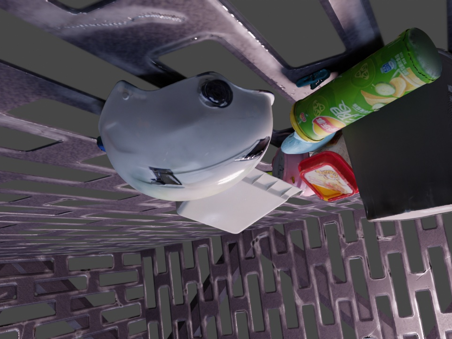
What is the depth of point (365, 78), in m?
0.556
